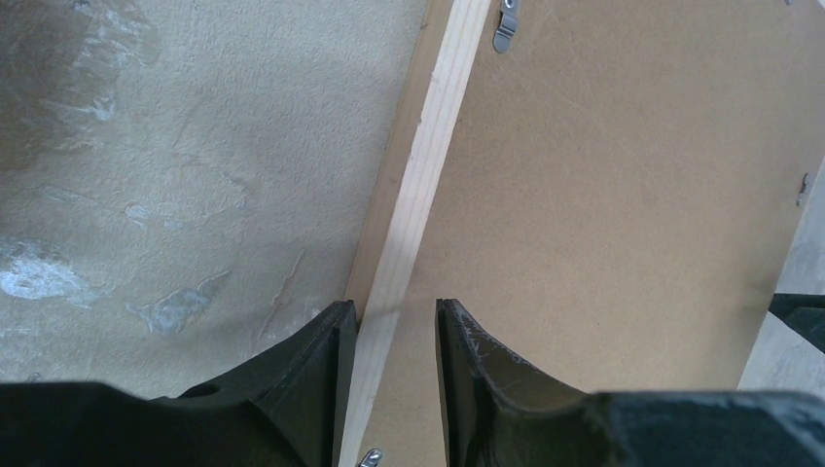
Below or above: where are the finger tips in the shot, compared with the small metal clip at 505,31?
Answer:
The finger tips appear below the small metal clip at 505,31 in the shot.
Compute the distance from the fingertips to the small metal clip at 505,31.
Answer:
The distance from the fingertips to the small metal clip at 505,31 is 0.115 meters.
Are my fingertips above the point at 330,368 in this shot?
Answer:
Yes.
